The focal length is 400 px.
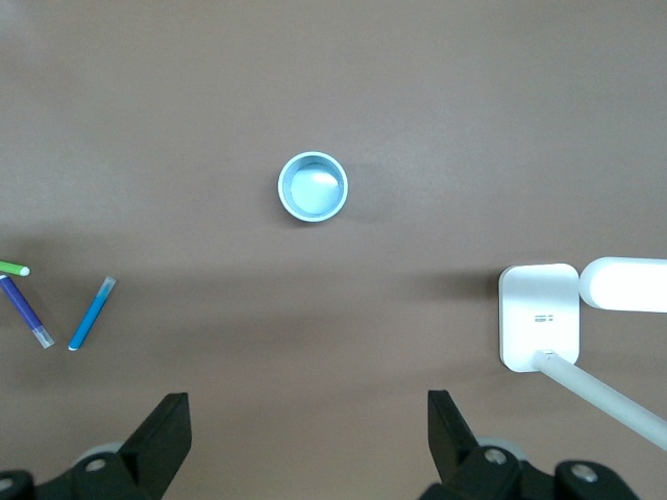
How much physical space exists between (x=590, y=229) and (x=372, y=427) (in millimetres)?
467

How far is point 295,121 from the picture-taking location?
612 mm

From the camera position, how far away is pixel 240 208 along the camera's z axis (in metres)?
0.63

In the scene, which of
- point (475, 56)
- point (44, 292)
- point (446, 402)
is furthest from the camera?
point (44, 292)

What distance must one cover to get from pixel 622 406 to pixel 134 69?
77.7 cm

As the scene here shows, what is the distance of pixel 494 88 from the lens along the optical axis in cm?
60.4

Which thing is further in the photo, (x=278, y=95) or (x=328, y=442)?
(x=328, y=442)

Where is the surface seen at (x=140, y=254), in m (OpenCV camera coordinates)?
(-0.309, 0.005, 0.634)

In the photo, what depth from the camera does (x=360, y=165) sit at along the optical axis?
618 millimetres

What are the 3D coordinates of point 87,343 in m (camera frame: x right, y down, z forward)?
(-0.404, 0.149, 0.649)

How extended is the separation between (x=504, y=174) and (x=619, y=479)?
0.58 m

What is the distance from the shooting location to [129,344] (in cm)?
64.8

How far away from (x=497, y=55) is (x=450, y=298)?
0.37 meters

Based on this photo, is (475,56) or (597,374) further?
(597,374)

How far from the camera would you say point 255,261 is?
63.3 cm

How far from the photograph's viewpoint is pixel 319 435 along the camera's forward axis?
0.66 m

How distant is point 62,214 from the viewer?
629mm

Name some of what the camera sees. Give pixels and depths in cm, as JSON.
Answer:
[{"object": "blue cup", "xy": [313, 186], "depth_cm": 60.9}]
